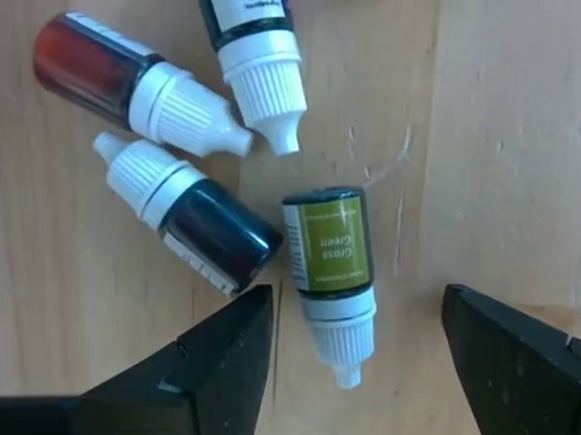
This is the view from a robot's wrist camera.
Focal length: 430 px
How wide is the dark bottle near [220, 237], for grasping purposes in centimetres? Leave out the unit.
1.7
longest dimension the dark bottle near [220, 237]
[centimetres] Leave out the unit.
4.9
distance from camera to the dark bottle near [220, 237] in centimetres? Leave out the unit.
9.7
